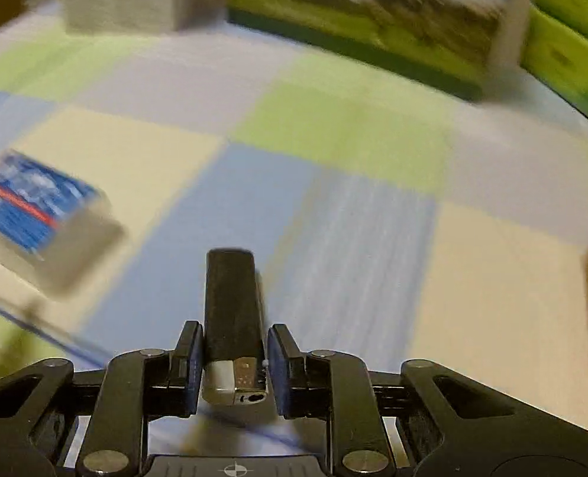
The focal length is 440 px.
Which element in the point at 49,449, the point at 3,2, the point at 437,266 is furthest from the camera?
the point at 3,2

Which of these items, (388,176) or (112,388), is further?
(388,176)

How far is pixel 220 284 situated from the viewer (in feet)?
0.497

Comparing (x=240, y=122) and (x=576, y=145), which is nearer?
(x=240, y=122)

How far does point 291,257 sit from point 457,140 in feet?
0.587

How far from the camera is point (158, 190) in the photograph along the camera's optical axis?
24.8cm

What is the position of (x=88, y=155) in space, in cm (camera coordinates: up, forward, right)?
(5.4, 26.3, -13.2)

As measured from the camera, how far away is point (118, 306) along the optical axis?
0.193 meters

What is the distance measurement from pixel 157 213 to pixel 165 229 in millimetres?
14

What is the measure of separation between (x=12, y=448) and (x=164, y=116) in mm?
279

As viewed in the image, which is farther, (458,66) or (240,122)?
(458,66)

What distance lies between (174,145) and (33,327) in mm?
149

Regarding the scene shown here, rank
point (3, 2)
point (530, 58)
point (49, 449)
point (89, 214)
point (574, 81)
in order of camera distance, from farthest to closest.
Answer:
1. point (3, 2)
2. point (530, 58)
3. point (574, 81)
4. point (89, 214)
5. point (49, 449)

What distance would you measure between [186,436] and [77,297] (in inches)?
3.39

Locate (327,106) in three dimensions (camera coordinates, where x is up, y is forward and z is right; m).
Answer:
(0.100, 0.328, 0.027)

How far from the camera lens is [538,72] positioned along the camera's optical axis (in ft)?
1.415

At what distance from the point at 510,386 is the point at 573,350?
2.06 inches

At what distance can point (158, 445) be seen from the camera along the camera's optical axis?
0.503ft

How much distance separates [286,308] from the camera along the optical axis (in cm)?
20.4

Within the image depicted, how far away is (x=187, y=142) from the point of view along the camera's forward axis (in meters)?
0.280

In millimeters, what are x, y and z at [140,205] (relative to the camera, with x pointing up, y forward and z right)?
(18, 237, -85)

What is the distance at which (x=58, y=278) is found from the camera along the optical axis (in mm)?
190

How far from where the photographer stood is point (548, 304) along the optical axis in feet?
0.725
